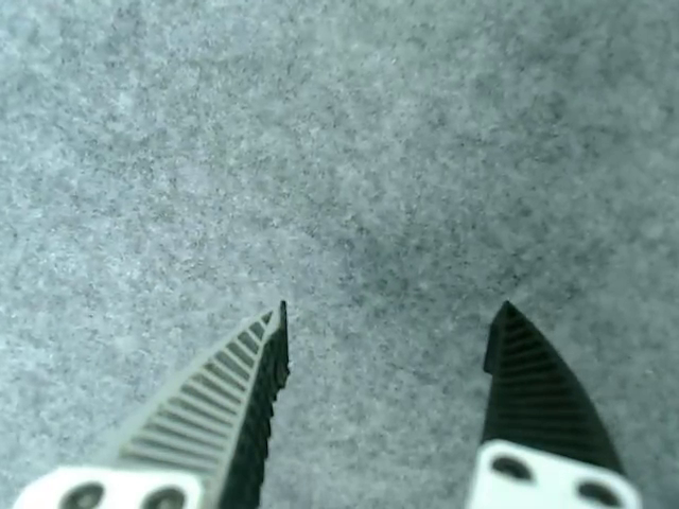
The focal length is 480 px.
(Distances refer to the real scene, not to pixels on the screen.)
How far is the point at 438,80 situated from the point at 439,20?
0.060 feet

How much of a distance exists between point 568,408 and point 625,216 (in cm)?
10.2

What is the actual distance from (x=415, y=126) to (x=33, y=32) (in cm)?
12.5

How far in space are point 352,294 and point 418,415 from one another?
1.98 inches

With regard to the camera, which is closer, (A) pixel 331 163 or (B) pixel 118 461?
(B) pixel 118 461

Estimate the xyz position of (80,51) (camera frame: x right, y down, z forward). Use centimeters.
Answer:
(-8.2, -6.5, 15.3)

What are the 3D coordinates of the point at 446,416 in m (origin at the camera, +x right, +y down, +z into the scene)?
(0.038, 0.058, 0.173)

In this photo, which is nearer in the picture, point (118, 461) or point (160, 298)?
point (118, 461)

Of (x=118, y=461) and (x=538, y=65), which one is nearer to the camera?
(x=118, y=461)

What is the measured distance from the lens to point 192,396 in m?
0.09

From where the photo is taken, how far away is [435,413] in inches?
6.79

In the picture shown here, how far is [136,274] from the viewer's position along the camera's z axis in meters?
0.16

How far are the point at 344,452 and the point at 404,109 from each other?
0.398 ft

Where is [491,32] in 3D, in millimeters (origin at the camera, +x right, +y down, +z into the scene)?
(49, -72, 155)

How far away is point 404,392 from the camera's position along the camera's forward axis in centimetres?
17.1

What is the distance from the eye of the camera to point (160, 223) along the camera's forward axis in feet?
0.53

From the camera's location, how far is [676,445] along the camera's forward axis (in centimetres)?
17.6

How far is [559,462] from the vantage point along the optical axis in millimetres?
75

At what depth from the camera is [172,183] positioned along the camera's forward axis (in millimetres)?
159

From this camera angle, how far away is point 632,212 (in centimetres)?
16.4

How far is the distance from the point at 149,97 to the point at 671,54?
0.564ft
